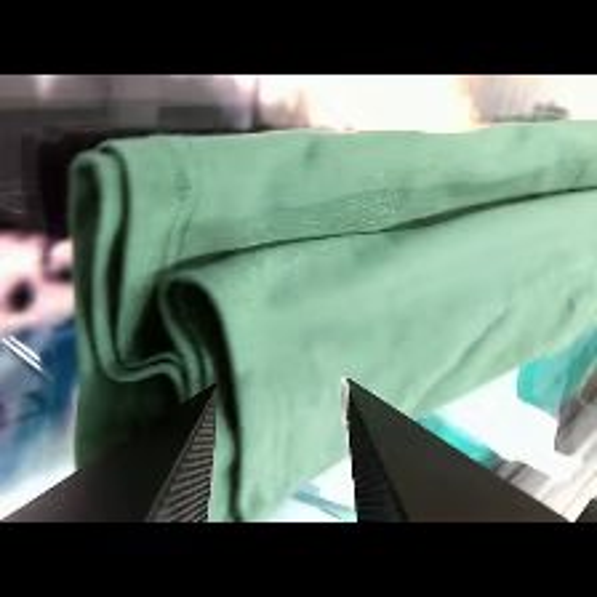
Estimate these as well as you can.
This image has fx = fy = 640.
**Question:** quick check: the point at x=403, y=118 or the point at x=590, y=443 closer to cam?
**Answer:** the point at x=403, y=118

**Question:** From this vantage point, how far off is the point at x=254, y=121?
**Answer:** 24.0 centimetres

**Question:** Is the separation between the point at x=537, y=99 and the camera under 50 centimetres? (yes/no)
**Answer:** yes

